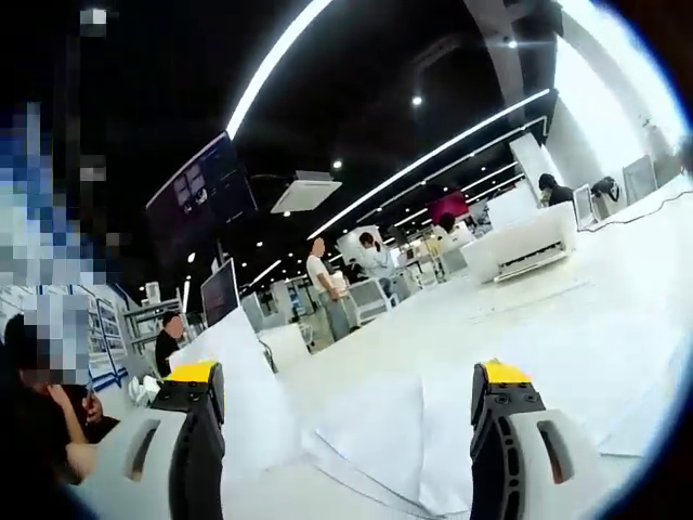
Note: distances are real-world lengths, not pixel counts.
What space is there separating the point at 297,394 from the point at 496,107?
185.17 inches

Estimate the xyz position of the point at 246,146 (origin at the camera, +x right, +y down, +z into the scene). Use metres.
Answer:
(-1.208, -1.394, 2.281)

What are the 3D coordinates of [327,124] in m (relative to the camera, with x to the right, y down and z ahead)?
(-0.249, -1.748, 2.477)

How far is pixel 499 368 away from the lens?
0.275 ft

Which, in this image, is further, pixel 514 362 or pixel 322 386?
pixel 322 386

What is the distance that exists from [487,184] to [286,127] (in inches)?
188.25

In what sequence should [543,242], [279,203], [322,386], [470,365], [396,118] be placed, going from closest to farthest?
[470,365] < [322,386] < [543,242] < [396,118] < [279,203]

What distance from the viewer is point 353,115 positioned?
8.075ft

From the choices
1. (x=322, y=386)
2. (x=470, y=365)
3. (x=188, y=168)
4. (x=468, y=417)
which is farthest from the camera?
(x=188, y=168)

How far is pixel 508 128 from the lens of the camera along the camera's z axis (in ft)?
11.01

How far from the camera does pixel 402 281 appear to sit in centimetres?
336.5

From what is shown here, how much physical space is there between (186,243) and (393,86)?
274.4 centimetres

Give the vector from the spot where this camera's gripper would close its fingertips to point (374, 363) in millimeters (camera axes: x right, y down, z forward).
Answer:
(42, 144, 293)

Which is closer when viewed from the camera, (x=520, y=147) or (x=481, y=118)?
(x=481, y=118)

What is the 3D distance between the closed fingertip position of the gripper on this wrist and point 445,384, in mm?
187

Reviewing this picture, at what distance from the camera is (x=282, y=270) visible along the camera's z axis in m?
5.04

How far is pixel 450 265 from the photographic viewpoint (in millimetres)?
2499

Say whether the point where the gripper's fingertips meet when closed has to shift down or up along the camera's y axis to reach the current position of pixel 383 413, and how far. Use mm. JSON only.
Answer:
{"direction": "down", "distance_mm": 128}

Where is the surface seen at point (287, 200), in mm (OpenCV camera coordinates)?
(-923, -961, 3346)

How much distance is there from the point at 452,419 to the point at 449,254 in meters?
2.54

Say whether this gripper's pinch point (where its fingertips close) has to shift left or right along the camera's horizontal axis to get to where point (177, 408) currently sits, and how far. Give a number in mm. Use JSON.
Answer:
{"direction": "left", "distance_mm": 73}

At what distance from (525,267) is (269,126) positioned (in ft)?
8.72

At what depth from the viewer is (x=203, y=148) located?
65.7 centimetres

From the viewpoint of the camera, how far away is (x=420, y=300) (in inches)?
35.40

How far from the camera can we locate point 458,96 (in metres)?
2.42

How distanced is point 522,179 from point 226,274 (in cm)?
614.6

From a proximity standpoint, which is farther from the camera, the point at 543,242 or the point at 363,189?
the point at 363,189
